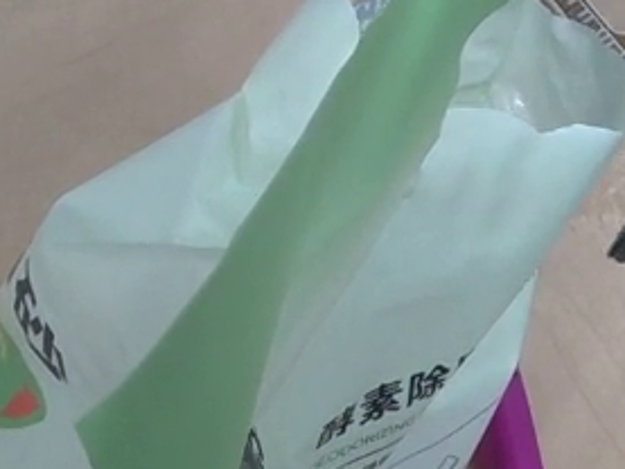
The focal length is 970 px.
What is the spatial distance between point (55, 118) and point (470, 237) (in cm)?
30.7

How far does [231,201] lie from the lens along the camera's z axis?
0.662 feet

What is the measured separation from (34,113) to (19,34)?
49mm

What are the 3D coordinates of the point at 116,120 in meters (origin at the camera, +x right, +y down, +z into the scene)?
(-0.098, -0.056, 0.479)

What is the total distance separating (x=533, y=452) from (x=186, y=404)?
0.353 m

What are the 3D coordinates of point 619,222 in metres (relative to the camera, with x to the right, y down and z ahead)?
(0.168, -0.006, 0.546)

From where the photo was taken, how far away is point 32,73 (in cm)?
47.9

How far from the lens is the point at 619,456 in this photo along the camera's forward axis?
1.535 ft

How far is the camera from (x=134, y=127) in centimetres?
48.1

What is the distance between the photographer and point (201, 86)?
0.507 m

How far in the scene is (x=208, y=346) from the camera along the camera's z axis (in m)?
0.093

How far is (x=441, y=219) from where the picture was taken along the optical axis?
0.210 m

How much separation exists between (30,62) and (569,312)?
0.988 ft

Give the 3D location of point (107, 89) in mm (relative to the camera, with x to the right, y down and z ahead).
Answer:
(-104, -73, 488)

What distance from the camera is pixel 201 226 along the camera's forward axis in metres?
0.199

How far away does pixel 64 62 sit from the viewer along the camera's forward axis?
0.488 metres
